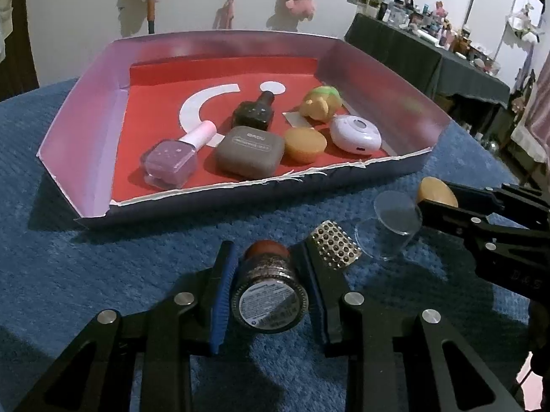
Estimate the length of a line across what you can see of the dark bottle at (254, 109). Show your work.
Real size ≈ 3.5 cm
Opposite edges: (236, 107), (273, 111)
Size in the image = √((273 − 236)² + (111 − 107)²) = 37 px
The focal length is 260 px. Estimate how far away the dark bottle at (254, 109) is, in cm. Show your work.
Distance = focal length × real size / size in the image = 260 × 3.5 / 37 = 24.6 cm
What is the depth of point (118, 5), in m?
0.855
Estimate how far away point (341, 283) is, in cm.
8.4
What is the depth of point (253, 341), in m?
0.117
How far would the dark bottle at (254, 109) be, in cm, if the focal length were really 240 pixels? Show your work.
Distance = focal length × real size / size in the image = 240 × 3.5 / 37 = 22.7 cm
